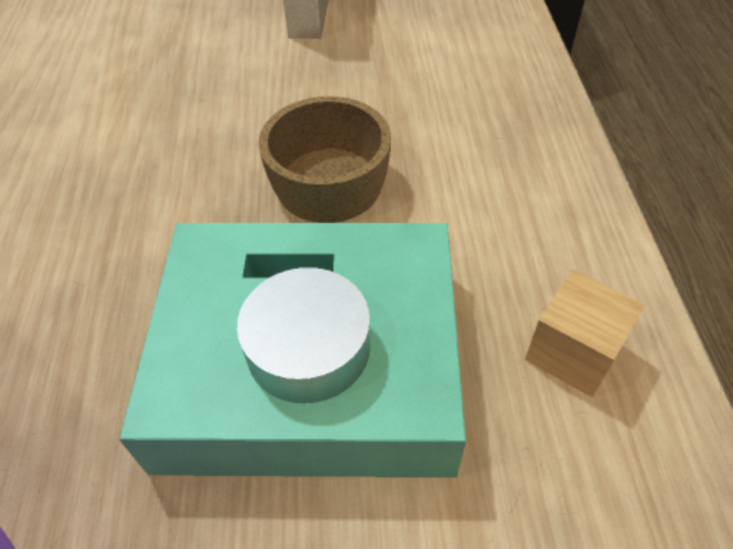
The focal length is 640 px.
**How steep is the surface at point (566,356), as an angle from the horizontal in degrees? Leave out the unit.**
90

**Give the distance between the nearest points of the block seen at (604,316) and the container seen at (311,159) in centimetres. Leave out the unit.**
10

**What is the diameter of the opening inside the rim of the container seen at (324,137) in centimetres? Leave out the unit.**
6

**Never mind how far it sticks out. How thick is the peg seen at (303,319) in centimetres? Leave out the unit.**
5

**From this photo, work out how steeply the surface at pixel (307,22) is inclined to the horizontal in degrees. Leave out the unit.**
90

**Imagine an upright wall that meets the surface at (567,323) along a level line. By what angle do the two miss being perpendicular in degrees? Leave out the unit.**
0

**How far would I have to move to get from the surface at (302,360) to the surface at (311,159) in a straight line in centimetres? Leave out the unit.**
16

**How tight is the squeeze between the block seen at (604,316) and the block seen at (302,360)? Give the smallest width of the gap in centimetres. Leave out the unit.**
3

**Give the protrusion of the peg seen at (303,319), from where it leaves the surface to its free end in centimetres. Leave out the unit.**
2

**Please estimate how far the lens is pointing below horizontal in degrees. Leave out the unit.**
53

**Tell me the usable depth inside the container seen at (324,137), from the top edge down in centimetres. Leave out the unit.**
3

